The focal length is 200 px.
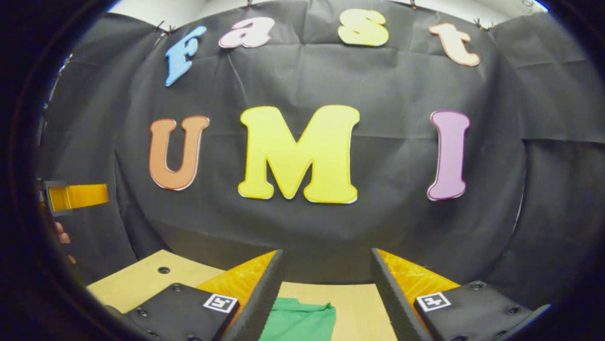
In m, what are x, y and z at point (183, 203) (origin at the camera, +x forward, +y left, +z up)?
(0.591, 0.424, -0.131)

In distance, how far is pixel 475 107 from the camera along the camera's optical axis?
426 millimetres

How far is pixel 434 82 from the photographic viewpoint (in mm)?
461

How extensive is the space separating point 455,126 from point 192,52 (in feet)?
3.308

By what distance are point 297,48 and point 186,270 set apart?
0.974m

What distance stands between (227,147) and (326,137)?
306mm

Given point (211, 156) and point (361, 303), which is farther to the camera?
point (211, 156)

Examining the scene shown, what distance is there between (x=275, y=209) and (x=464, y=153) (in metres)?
0.608

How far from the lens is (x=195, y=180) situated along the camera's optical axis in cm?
58.9

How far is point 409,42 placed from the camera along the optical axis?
46.7 cm

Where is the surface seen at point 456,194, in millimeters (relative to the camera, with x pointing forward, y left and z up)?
(456, -464, -88)

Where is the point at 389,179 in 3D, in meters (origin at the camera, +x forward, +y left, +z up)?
(0.498, -0.237, -0.029)

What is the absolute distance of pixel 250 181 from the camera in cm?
56.3

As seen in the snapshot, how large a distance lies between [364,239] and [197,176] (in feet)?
1.877

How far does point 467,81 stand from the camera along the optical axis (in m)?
0.424

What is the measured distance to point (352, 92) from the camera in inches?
20.20

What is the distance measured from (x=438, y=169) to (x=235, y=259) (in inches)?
28.36

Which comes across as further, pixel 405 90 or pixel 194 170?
pixel 194 170

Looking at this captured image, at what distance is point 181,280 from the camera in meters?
0.476

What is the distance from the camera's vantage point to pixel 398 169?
49.2 cm

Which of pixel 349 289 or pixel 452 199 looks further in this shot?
pixel 349 289
